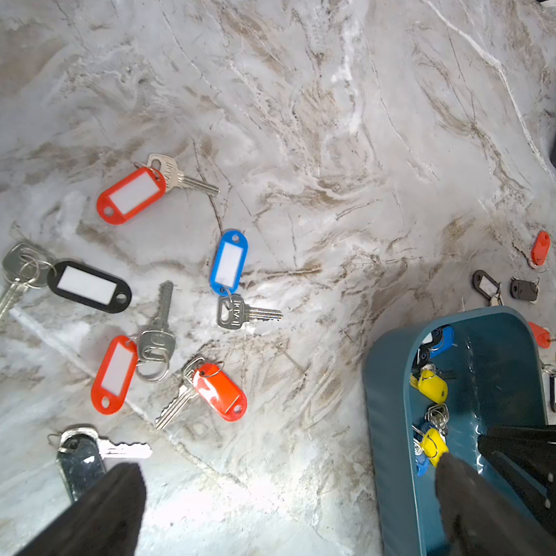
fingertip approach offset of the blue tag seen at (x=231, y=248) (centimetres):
17.7
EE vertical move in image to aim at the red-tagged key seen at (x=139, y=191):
up
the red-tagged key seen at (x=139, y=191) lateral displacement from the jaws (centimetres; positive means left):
10.4
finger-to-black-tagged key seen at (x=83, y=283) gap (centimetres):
18.3
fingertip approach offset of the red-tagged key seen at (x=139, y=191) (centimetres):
17.0
